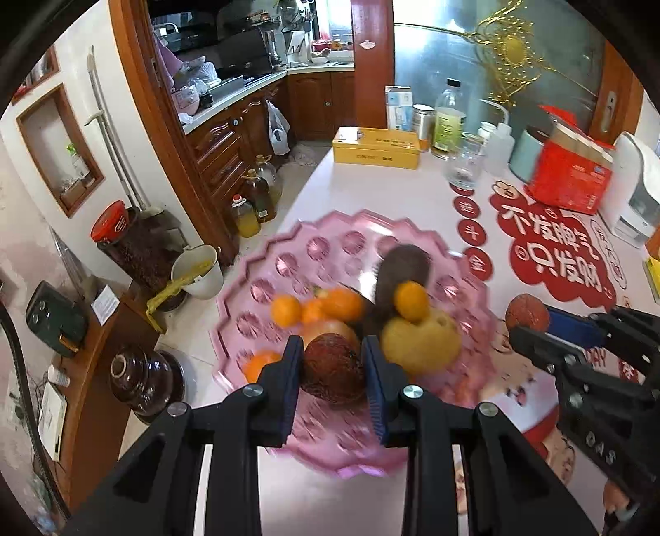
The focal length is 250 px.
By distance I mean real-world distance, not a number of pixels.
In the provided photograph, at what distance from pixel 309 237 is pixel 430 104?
502mm

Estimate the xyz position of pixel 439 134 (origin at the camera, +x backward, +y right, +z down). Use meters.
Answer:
(-0.456, 0.245, -0.322)

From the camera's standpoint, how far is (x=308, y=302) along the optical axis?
0.879ft

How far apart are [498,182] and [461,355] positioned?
45.6cm

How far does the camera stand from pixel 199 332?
109.0 cm

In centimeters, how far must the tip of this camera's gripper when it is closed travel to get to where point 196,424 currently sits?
8.0

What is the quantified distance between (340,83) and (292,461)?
2125 millimetres

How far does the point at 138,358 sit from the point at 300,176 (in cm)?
153.8

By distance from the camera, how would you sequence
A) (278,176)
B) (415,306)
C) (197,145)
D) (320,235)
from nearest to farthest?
(415,306) < (320,235) < (197,145) < (278,176)

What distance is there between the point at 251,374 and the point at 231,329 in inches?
2.41

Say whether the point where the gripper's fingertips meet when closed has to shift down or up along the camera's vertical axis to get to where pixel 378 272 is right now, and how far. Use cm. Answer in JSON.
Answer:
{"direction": "up", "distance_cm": 4.2}

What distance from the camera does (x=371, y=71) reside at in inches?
17.53

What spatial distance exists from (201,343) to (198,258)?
43.6 cm

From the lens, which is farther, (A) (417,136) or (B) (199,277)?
(B) (199,277)

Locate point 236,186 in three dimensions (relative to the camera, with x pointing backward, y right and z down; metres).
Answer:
(-1.299, -0.520, -0.526)

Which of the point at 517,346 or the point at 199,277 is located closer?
the point at 517,346

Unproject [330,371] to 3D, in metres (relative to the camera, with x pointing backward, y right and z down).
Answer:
(-0.097, 0.001, 0.037)

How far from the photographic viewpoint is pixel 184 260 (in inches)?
45.12

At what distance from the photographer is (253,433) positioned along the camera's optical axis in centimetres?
6.4

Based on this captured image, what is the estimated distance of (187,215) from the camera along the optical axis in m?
1.025

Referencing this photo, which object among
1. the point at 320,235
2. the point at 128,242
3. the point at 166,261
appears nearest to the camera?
the point at 320,235

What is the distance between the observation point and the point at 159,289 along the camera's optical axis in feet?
3.369

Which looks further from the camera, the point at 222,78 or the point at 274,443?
the point at 222,78

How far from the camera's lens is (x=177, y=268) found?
1.112m

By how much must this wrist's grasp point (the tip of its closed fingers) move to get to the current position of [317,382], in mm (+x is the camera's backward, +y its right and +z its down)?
(32, -4, 7)

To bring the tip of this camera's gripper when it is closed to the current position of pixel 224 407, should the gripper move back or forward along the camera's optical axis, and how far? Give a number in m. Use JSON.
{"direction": "back", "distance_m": 0.063}

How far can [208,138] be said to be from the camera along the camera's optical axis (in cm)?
99.1
